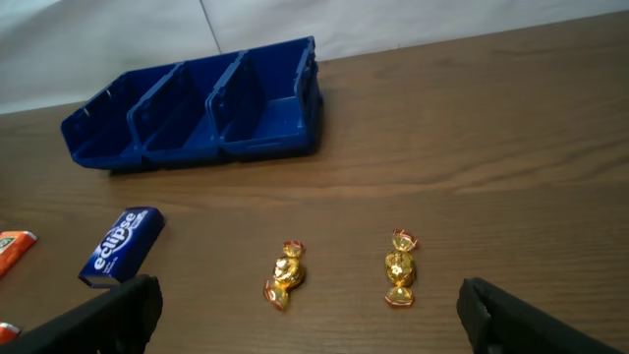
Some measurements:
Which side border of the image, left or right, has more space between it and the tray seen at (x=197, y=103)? Right
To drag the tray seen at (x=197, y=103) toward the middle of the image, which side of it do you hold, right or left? Right
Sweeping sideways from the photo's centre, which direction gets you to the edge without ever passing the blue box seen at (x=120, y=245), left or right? Right
